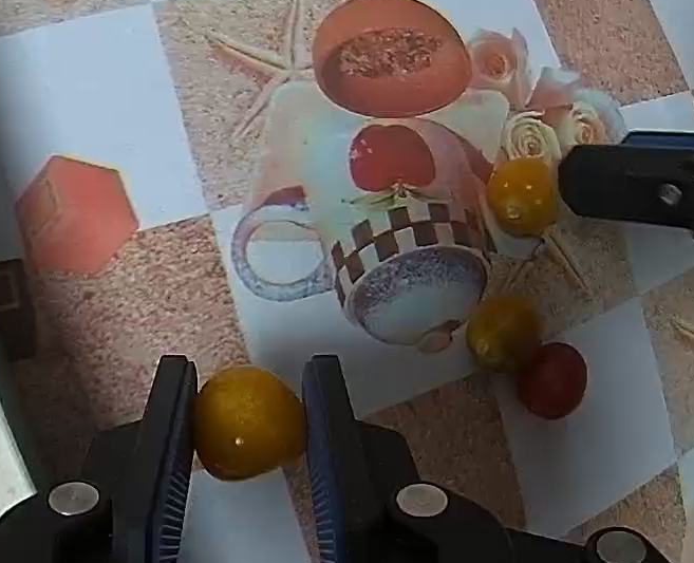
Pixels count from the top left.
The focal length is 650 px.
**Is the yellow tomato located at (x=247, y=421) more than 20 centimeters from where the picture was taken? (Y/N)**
N.

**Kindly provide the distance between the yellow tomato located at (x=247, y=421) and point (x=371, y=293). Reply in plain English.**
The segment joining the yellow tomato located at (x=247, y=421) and point (x=371, y=293) has a length of 7.8 centimeters.

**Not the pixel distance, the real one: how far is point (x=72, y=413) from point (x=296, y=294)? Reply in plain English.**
Point (x=72, y=413) and point (x=296, y=294) are 6.5 centimeters apart.

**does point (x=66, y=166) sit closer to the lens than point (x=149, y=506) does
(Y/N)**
N.

